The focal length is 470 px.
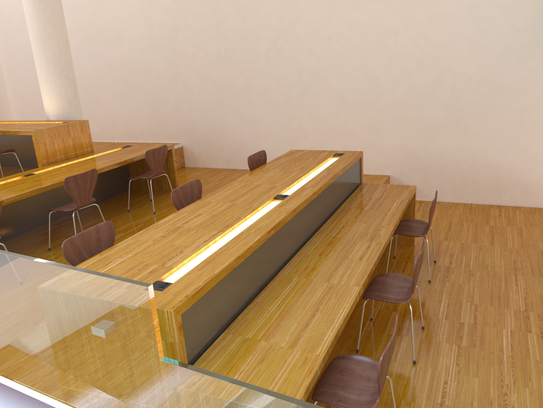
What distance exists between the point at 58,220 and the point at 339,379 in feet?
13.0

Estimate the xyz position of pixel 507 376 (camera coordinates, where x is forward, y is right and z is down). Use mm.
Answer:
(2744, 1379, 1007)

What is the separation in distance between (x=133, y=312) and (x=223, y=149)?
5262 mm

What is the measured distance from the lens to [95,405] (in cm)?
218

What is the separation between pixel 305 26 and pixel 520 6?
7.87 ft

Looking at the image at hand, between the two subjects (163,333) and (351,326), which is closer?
(163,333)

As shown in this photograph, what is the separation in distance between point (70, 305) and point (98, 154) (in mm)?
3766

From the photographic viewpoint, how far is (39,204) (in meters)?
4.93

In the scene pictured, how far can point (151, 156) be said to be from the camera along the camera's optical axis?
5018mm

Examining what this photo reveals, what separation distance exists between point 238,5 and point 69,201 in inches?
130

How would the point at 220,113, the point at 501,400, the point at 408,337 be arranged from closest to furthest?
the point at 501,400
the point at 408,337
the point at 220,113

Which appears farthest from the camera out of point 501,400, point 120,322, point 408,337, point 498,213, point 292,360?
point 498,213

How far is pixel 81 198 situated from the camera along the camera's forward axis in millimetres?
4170

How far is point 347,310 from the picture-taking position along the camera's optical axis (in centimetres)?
241

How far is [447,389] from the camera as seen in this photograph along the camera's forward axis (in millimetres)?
2677

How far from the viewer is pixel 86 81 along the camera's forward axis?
25.0 ft

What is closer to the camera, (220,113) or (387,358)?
(387,358)

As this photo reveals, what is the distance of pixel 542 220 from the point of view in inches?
198

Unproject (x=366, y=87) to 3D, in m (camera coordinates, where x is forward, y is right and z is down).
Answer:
(5.84, 1.18, -1.44)

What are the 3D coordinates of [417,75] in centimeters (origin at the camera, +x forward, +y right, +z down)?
(555, 172, -151)

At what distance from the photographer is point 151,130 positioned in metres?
7.39

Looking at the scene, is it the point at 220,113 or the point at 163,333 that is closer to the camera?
the point at 163,333

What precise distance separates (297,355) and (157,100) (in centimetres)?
588
